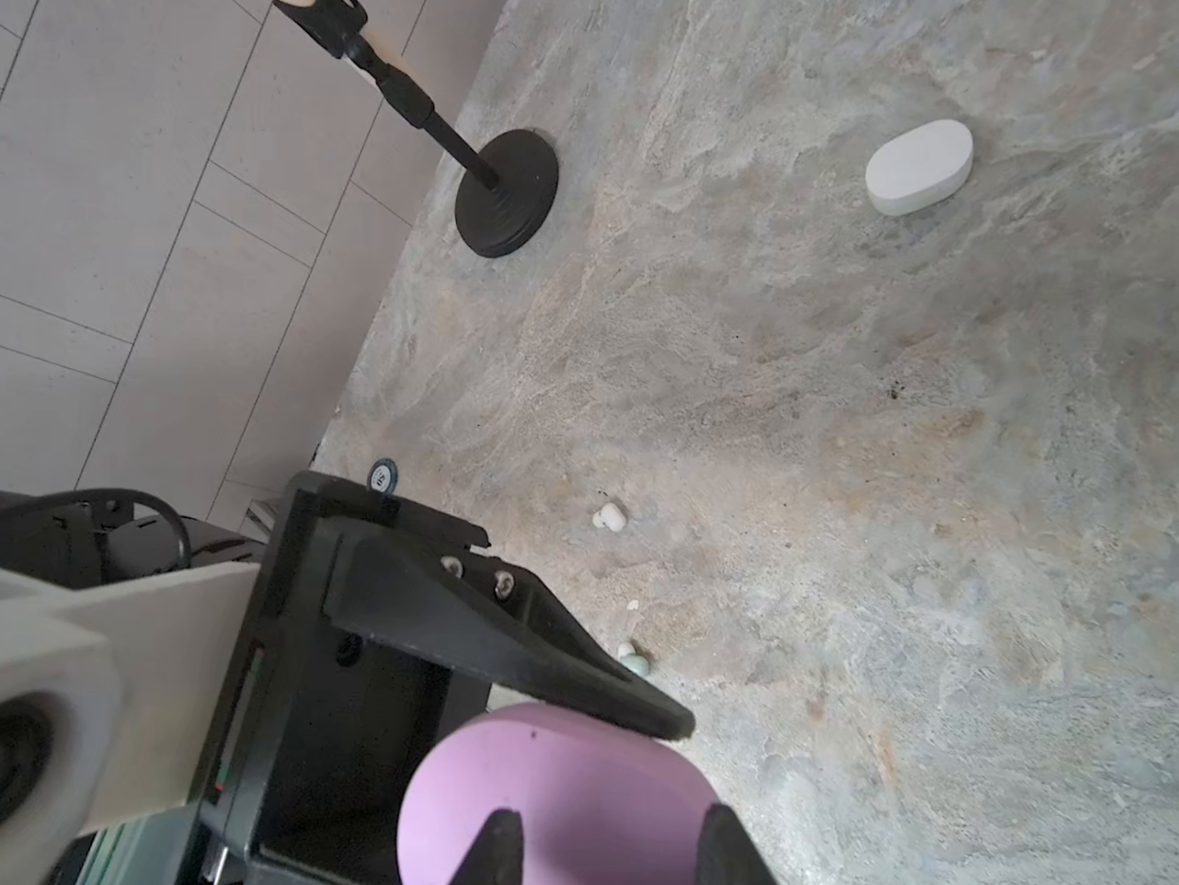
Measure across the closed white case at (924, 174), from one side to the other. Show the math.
Real size ≈ 4.6 cm
Opposite edges: (905, 132), (937, 202)
Size in the image = √((937 - 905)² + (202 - 132)²) = 77 px
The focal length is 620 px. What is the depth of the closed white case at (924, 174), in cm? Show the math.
Depth = focal length · real size / size in the image = 620 · 4.6 / 77 = 37.0 cm
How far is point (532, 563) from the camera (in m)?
0.50
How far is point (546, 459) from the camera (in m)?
0.52
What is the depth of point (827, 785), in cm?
36.4
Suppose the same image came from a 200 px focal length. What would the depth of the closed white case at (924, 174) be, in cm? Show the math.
Depth = focal length · real size / size in the image = 200 · 4.6 / 77 = 11.9 cm
